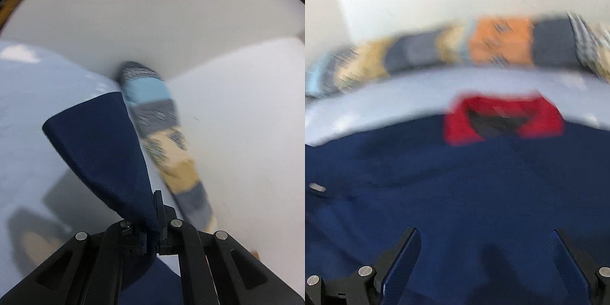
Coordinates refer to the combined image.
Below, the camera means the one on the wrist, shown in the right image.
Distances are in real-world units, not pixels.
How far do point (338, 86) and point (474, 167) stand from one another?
788mm

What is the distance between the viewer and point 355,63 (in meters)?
0.706

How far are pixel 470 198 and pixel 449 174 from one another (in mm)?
51

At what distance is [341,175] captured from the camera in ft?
1.052

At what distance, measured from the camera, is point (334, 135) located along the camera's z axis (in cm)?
53.6

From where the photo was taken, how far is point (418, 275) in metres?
0.180

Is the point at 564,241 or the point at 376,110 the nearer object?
the point at 564,241

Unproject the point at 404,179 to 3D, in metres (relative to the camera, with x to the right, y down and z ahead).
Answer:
(-0.078, 0.038, 0.286)

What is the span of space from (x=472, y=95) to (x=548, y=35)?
281mm

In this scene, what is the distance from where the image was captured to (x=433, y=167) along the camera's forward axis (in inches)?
11.34

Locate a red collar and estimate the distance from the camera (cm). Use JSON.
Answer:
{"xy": [543, 119], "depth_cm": 28.0}

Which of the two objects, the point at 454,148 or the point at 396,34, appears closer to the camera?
the point at 454,148

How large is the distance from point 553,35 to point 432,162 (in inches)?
17.11

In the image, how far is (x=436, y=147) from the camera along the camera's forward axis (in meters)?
0.321

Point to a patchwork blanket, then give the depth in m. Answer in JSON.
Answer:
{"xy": [505, 42], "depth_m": 0.480}

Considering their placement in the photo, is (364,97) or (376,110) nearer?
(376,110)

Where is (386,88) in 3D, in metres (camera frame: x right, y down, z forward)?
(-0.263, -0.238, 0.683)

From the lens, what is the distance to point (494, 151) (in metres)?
0.267

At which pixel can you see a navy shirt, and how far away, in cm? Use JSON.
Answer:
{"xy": [488, 200], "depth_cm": 22.6}

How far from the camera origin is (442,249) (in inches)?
7.67
